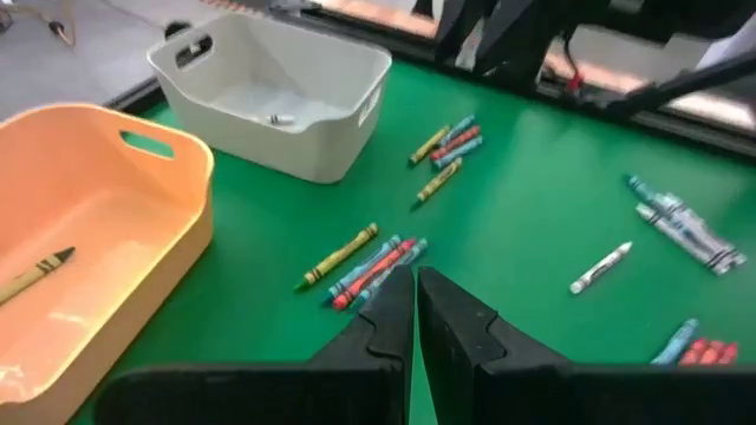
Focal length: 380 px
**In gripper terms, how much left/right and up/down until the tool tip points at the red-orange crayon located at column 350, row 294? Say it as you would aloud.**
left by one inch; down by four inches

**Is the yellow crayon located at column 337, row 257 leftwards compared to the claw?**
yes

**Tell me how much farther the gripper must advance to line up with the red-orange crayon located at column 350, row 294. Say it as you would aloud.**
six inches

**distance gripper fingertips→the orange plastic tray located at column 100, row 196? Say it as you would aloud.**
thirteen inches

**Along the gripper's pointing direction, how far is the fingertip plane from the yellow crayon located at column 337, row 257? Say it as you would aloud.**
seven inches

